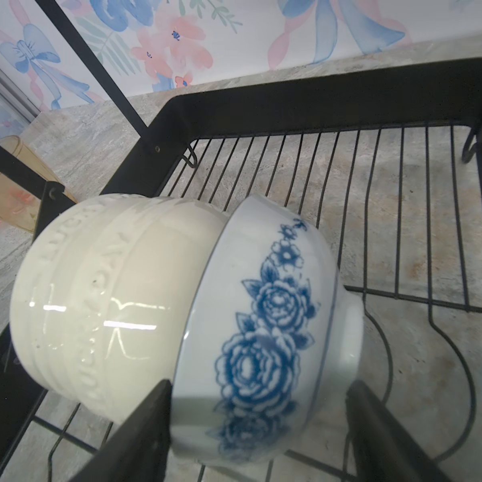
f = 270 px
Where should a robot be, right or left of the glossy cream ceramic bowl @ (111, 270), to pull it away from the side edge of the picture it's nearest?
Right.
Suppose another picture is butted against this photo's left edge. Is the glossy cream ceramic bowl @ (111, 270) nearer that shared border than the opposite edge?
Yes.
